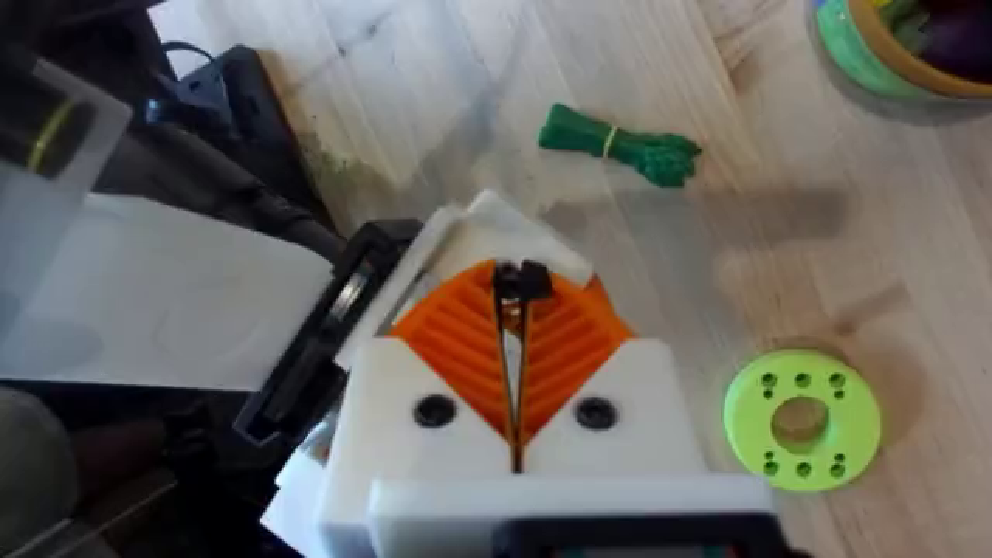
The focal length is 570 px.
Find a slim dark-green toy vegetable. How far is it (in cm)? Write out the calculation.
Position in the image: (616, 143)
Edge pixels: (541, 127), (694, 167)
Size in pixels = sqrt((694 - 541)^2 + (167 - 127)^2) = 158 px
Real size: about 10.0 cm
Depth = focal length * real size / size in pixels = 570 * 10.0 / 158 = 36.1 cm
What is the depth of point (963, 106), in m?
0.343
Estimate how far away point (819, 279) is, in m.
0.365
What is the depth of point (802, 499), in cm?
37.7
